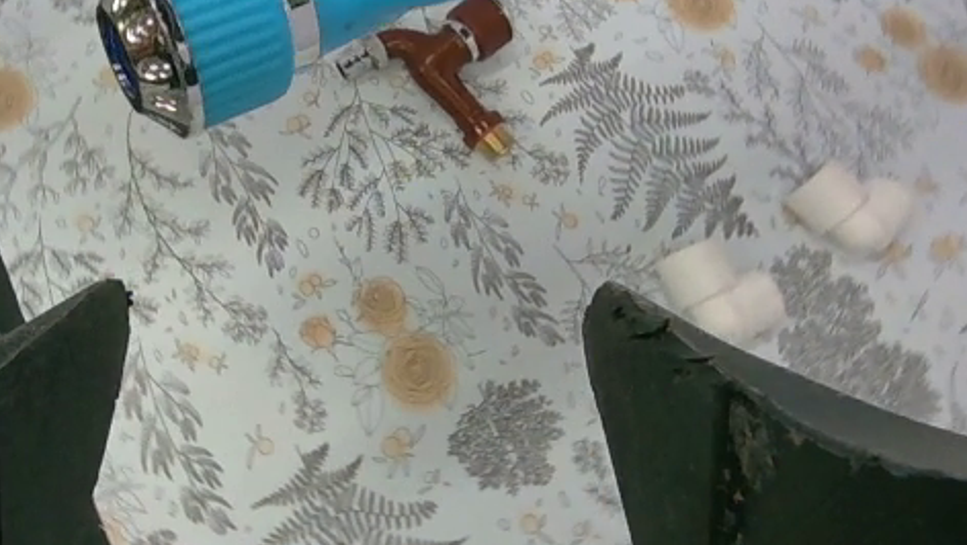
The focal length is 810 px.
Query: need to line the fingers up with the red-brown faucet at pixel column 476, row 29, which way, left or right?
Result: right
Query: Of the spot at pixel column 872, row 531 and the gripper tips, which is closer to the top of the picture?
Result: the gripper tips
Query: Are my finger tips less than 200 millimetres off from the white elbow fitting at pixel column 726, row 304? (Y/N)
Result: N
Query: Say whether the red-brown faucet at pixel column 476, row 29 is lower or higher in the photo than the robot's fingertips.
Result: higher
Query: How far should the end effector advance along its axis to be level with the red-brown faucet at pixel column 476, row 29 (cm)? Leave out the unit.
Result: 30.2
